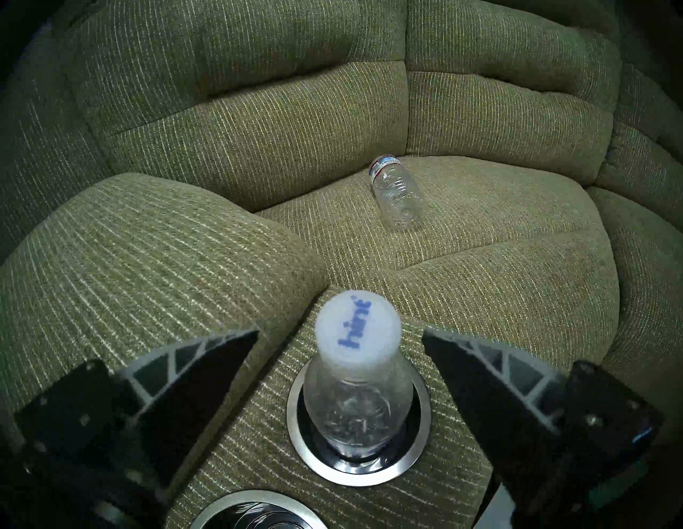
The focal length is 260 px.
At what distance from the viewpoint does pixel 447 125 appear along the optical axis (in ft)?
1.97

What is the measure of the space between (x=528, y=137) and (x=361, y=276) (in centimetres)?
59.8

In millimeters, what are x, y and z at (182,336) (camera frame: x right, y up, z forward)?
(-95, -44, 147)

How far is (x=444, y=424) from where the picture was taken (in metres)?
0.18

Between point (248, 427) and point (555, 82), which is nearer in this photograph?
point (248, 427)

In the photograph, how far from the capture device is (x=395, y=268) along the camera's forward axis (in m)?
0.37

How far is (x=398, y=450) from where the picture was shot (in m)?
0.17

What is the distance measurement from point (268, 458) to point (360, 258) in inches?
10.17

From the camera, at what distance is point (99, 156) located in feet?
1.14

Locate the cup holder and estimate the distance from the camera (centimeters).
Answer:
[294,409], 19.0 centimeters

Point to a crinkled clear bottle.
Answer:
[397, 196]

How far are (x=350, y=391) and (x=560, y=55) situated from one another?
33.91 inches

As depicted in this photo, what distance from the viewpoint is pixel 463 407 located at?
0.08 metres

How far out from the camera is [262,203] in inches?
19.08

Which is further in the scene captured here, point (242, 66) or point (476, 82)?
point (476, 82)

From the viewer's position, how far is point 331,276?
353 millimetres

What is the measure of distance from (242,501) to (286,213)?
16.36 inches

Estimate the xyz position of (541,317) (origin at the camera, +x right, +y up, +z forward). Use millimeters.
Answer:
(267, -73, 312)

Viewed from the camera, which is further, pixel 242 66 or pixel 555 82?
pixel 555 82
